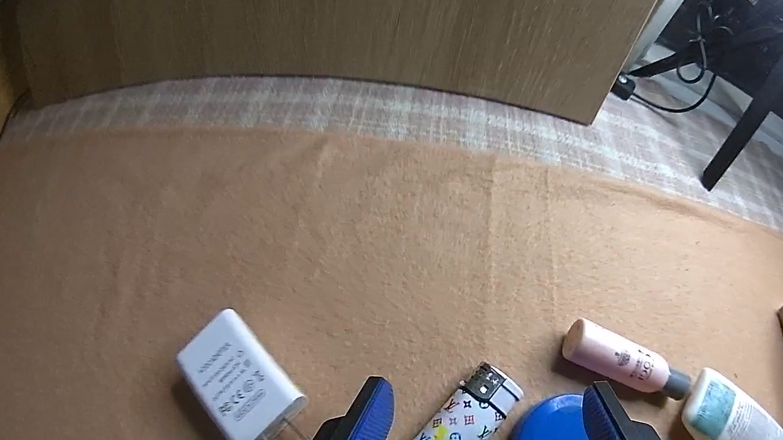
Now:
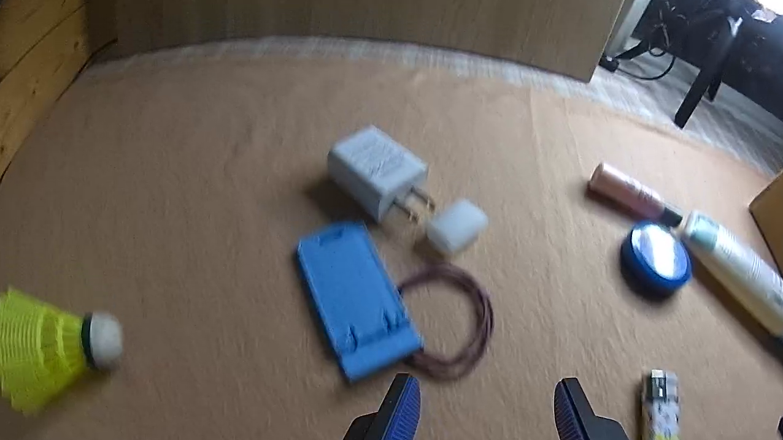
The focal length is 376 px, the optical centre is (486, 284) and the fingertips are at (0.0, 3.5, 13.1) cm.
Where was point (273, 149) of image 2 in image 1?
[136, 311]
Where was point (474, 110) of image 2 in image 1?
[400, 216]
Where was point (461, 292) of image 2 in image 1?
out of view
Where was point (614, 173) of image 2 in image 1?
[601, 340]
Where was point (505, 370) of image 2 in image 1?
out of view
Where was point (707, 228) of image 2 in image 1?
[719, 404]
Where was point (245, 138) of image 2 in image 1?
[111, 284]
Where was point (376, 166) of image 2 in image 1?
[230, 395]
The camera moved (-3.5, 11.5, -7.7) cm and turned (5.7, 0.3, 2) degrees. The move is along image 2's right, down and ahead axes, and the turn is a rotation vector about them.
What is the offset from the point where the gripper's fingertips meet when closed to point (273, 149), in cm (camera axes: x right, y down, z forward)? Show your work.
Same point in image 1: (136, 311)
Lens distortion: too large to triangulate
Depth by eye ≈ 19.5 cm
Right of the camera ≈ -13.1 cm
Down from the camera ≈ -8.3 cm
From the fingertips = (right, down, depth) - fingertips = (-13.1, -8.3, 19.5) - (0.0, 3.5, 13.1) = (-13.1, -11.8, 6.4) cm
Between the fingers? no
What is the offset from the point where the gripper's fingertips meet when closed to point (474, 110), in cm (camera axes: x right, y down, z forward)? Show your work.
Same point in image 1: (400, 216)
Lens distortion: too large to triangulate
Depth by eye ≈ 25.7 cm
Right of the camera ≈ -0.9 cm
Down from the camera ≈ -12.9 cm
From the fingertips = (right, down, depth) - fingertips = (-0.9, -12.9, 25.7) - (0.0, 3.5, 13.1) = (-0.9, -16.4, 12.6) cm
Between the fingers? no
